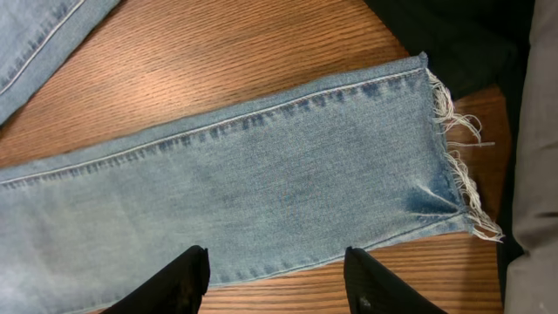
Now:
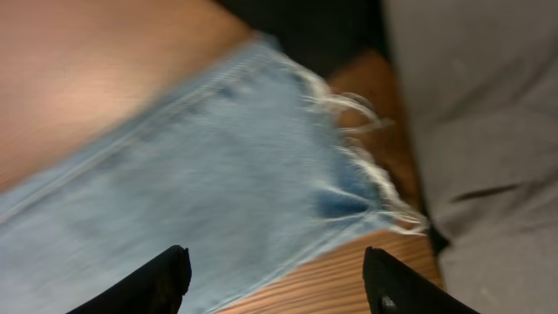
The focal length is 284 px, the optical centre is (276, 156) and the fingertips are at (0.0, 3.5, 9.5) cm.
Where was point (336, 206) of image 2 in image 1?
[426, 204]
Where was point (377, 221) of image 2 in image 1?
[462, 223]
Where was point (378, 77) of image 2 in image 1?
[496, 109]
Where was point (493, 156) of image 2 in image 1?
out of view
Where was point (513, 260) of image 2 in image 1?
out of view
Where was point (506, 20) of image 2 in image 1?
out of view
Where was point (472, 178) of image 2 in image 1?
out of view
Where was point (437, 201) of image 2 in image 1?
[523, 213]
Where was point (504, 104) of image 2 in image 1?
out of view
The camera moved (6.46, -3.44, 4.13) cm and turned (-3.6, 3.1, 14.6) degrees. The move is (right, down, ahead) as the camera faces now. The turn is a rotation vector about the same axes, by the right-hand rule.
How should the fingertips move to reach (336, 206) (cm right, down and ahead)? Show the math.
Match in image 1: (426, 204)
Lens distortion: small
Without the rotation = (426, 204) rotated by (3.6, -3.1, -14.6) degrees = (411, 149)
Shift in x = 411 - 336 = 75 px
Pixels from centre = 411 - 276 = 135 px
Depth = (focal length * move right - pixels from centre * move ahead) / shift = (284 * 6.46 - 135 * 4.13) / 75 = (1834.64 - 557.55) / 75 = 1277.09 / 75 = 17.0 cm
Right of the camera = (x - centre x) * depth / focal length = (336 - 276) * 17.0 / 284 = 3.6 cm
Down from the camera = (y - centre y) * depth / focal length = (206 - 156) * 17.0 / 284 = 3.0 cm
From the fingertips = (right, down, depth) - fingertips = (3.6, 3.0, 17.0) - (0.0, 3.5, 9.5) = (3.6, -0.5, 7.5) cm
Between the fingers? no
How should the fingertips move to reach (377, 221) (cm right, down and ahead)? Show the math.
Match in image 1: (462, 223)
Lens distortion: small
Without the rotation = (462, 223) rotated by (3.6, -3.1, -14.6) degrees = (448, 158)
Shift in x = 448 - 377 = 71 px
Pixels from centre = 448 - 276 = 172 px
Depth = (focal length * move right - pixels from centre * move ahead) / shift = (284 * 6.46 - 172 * 4.13) / 71 = (1834.64 - 710.36) / 71 = 1124.28 / 71 = 15.8 cm
Right of the camera = (x - centre x) * depth / focal length = (377 - 276) * 15.8 / 284 = 5.6 cm
Down from the camera = (y - centre y) * depth / focal length = (221 - 156) * 15.8 / 284 = 3.6 cm
From the fingertips = (right, down, depth) - fingertips = (5.6, 3.6, 15.8) - (0.0, 3.5, 9.5) = (5.6, 0.1, 6.3) cm
Between the fingers? no
